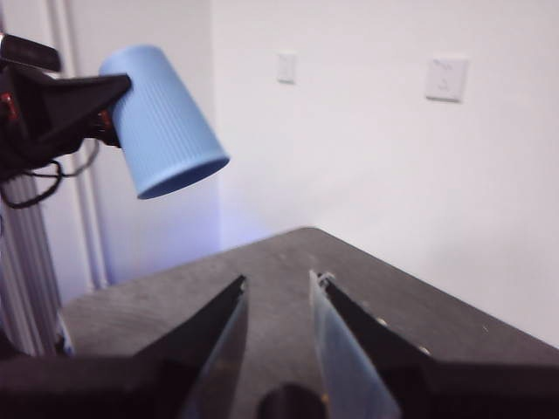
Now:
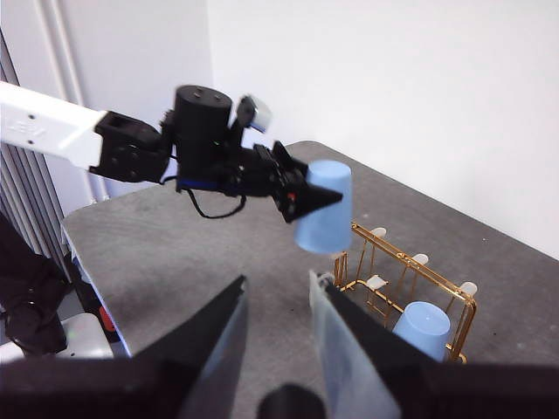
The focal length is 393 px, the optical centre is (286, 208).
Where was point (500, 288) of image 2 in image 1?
hidden
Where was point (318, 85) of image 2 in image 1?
[315, 175]
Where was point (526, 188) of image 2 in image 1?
[521, 276]
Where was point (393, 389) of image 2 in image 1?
on the gripper
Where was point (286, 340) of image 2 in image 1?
out of view
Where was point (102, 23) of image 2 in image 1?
hidden
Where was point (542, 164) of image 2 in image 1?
[534, 253]
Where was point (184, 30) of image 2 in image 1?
hidden
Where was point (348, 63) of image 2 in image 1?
[343, 157]
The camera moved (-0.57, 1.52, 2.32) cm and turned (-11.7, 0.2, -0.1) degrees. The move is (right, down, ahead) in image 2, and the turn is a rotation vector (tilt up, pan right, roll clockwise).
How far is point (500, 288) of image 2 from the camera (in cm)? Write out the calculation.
Same point in image 1: hidden, so can't triangulate
Depth ≈ 73.6 cm
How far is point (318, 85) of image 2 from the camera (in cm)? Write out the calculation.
Same point in image 1: (315, 175)
Lens distortion: small
With the camera's turn undone = (315, 175) rotated by (11.7, -0.2, 0.1) degrees = (315, 92)
Parallax in y = 92 - 85 = 7 px, too small to triangulate
Depth ≈ 114.9 cm
